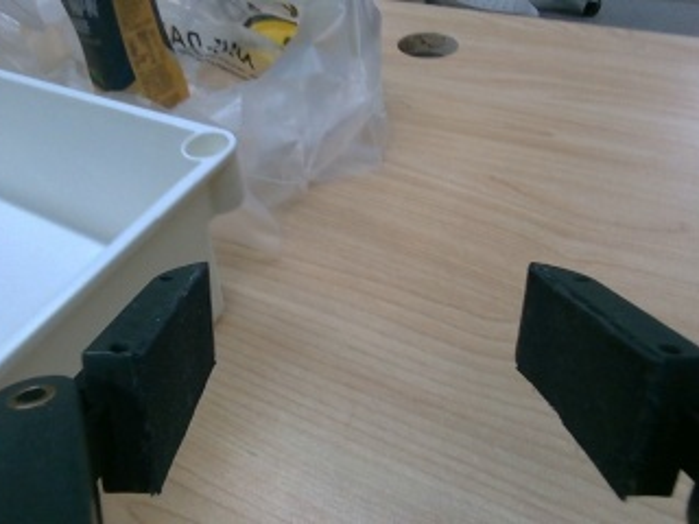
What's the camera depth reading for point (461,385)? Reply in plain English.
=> The camera is 7 in from point (461,385).
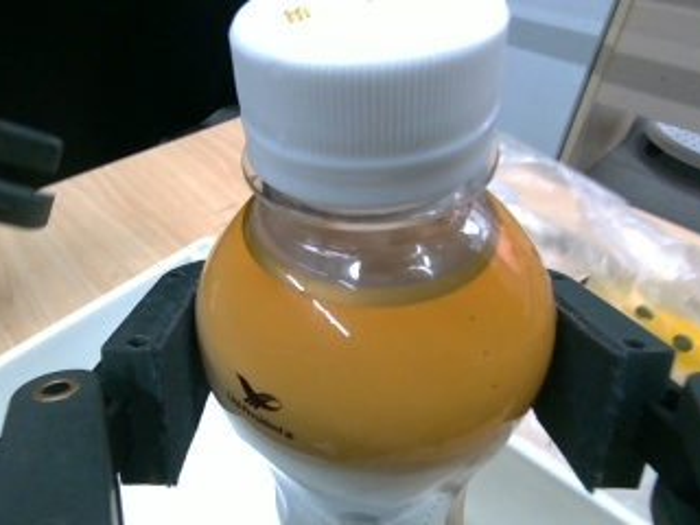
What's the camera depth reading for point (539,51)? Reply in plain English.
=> The camera is 52 in from point (539,51).
